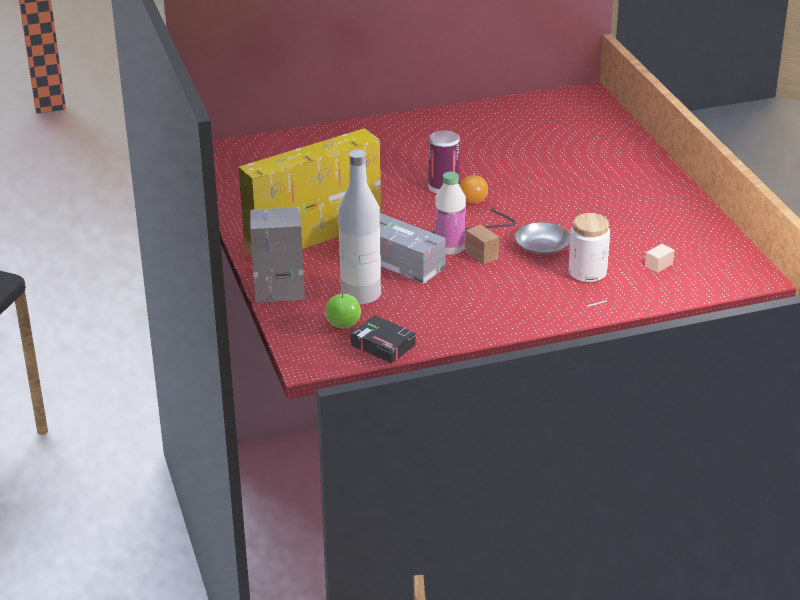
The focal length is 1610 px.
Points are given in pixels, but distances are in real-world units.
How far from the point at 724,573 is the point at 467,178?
948 mm

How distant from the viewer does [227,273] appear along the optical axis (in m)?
3.79

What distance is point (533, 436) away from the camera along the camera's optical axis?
8.787 ft

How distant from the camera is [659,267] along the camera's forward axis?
3.12 m

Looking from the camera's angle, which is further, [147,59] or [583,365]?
[147,59]

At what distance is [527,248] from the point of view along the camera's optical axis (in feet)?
10.36

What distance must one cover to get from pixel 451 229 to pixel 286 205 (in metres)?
0.33

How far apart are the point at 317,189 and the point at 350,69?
537 mm

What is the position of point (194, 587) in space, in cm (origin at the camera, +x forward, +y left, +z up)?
(364.5, 46.4, -65.0)

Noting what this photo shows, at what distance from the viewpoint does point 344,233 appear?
2.97 meters

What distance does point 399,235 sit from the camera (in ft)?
10.22

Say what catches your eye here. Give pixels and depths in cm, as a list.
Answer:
- box [308, 184]: 313.7 cm

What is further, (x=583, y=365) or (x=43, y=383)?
(x=43, y=383)

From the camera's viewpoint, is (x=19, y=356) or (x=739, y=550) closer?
(x=739, y=550)

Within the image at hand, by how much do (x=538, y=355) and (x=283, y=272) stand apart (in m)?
0.63

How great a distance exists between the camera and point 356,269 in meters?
3.00

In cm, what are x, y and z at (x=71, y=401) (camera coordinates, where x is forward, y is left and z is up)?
(422.4, 86.0, -26.6)

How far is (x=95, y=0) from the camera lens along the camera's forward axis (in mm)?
6403
